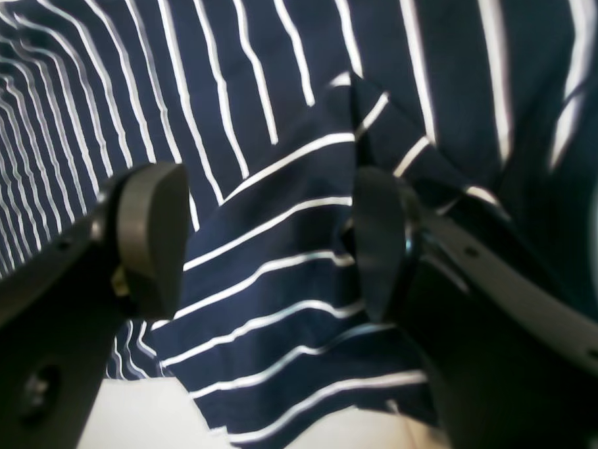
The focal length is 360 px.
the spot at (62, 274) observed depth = 2.6 in
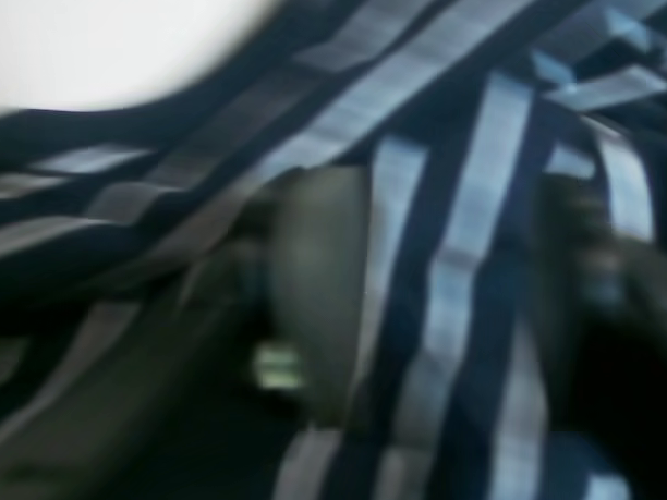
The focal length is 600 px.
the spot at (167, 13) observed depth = 8.4 in
